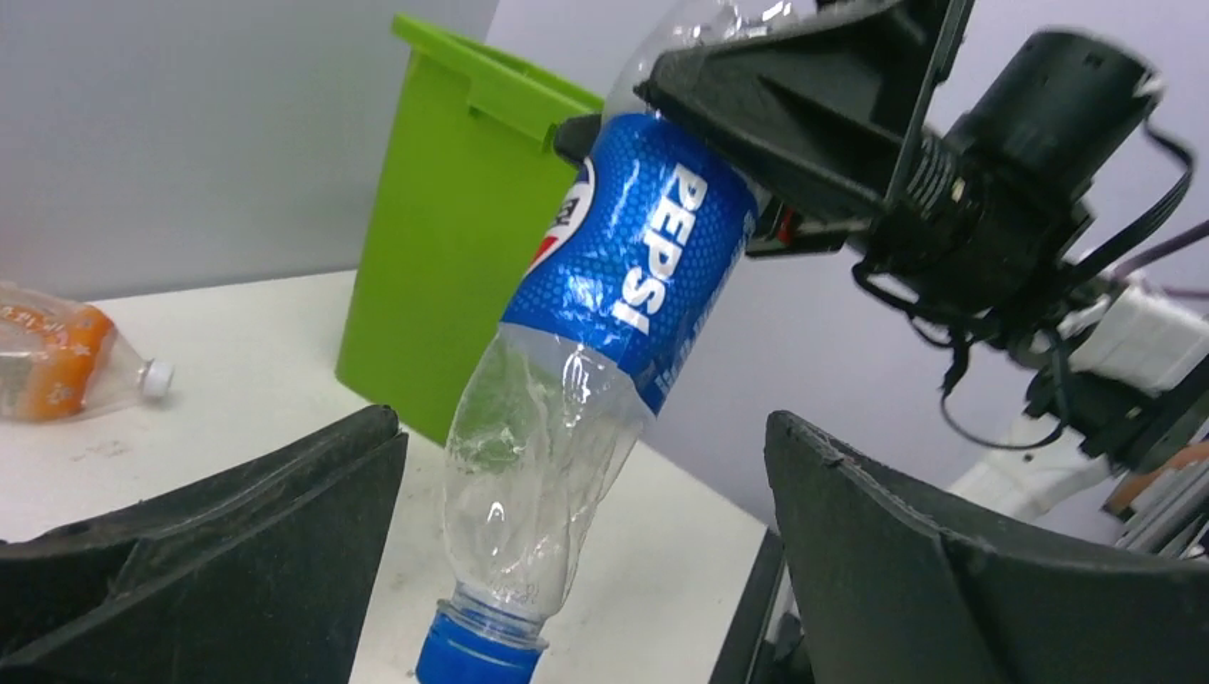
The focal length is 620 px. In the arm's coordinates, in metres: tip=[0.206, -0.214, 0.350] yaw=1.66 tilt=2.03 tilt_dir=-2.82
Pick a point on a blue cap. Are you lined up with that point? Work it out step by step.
Blue cap: pixel (464, 656)
Spot straight below the gripper: (549, 477)
Error right in the image: about -0.003 m
Error up in the image: about -0.023 m
Image right, in the arm's axes = (cos(yaw), sin(yaw)) = (cos(1.66), sin(1.66)) = (-0.089, 0.996)
Image up, in the arm's axes = (-sin(yaw), cos(yaw)) = (-0.996, -0.089)
Move = error right * image right + error up * image up = -0.003 * (-0.089, 0.996) + (-0.023) * (-0.996, -0.089) = (0.023, -0.001) m
New position = tip + move = (0.206, -0.214) + (0.023, -0.001) = (0.229, -0.215) m
Length of the move = sqrt(0.023^2 + (-0.001)^2) = 0.023 m
Lined up (within 0.02 m)? 0.023 >= 0.02, so no
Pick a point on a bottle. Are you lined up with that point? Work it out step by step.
Bottle: pixel (640, 250)
Spot straight below the gripper: (549, 477)
Error right in the image: about -0.001 m
Error up in the image: about 0.036 m
Image right, in the arm's axes = (cos(yaw), sin(yaw)) = (cos(1.66), sin(1.66)) = (-0.089, 0.996)
Image up, in the arm's axes = (-sin(yaw), cos(yaw)) = (-0.996, -0.089)
Move = error right * image right + error up * image up = -0.001 * (-0.089, 0.996) + 0.036 * (-0.996, -0.089) = (-0.036, -0.004) m
New position = tip + move = (0.206, -0.214) + (-0.036, -0.004) = (0.170, -0.218) m
Length of the move = sqrt((-0.036)^2 + (-0.004)^2) = 0.036 m
Lined up (within 0.02 m)? 0.036 >= 0.02, so no
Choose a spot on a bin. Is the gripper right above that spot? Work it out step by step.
Bin: pixel (476, 178)
Spot straight below the gripper: (549, 477)
Error right in the image: about -0.104 m
Error up in the image: about 0.432 m
Image right, in the arm's axes = (cos(yaw), sin(yaw)) = (cos(1.66), sin(1.66)) = (-0.089, 0.996)
Image up, in the arm's axes = (-sin(yaw), cos(yaw)) = (-0.996, -0.089)
Move = error right * image right + error up * image up = -0.104 * (-0.089, 0.996) + 0.432 * (-0.996, -0.089) = (-0.421, -0.142) m
New position = tip + move = (0.206, -0.214) + (-0.421, -0.142) = (-0.215, -0.356) m
Length of the move = sqrt((-0.421)^2 + (-0.142)^2) = 0.444 m
Lined up (within 0.02 m)? 0.444 >= 0.02, so no
